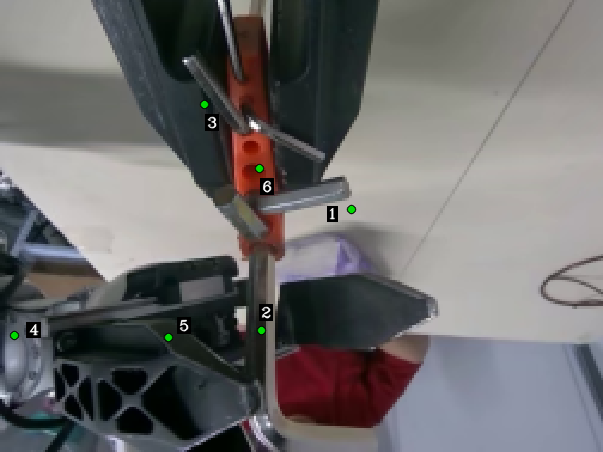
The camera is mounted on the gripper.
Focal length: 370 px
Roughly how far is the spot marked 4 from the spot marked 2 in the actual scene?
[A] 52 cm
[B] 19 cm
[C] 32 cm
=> [B] 19 cm
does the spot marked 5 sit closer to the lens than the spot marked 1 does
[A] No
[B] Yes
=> [B] Yes
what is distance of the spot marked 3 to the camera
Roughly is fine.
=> 6 cm
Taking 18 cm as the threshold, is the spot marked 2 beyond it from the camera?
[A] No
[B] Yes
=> [A] No
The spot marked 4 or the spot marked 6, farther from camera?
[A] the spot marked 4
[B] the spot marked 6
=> [A] the spot marked 4
